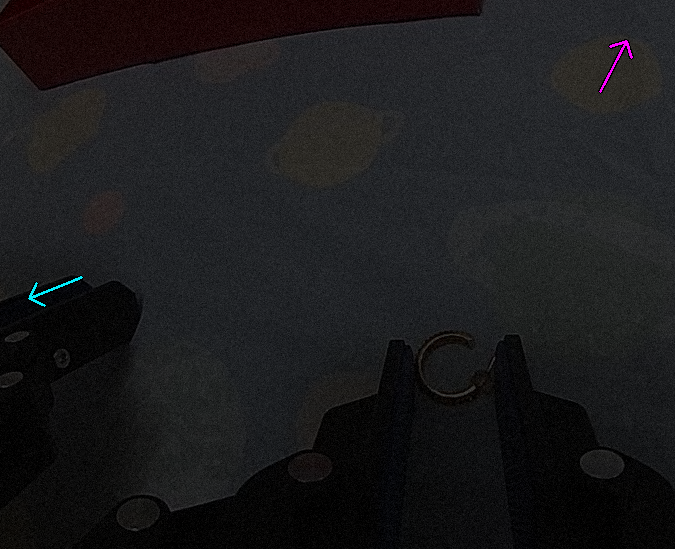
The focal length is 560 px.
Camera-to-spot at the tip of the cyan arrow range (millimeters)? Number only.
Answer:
161
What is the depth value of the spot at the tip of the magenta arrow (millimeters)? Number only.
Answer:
153
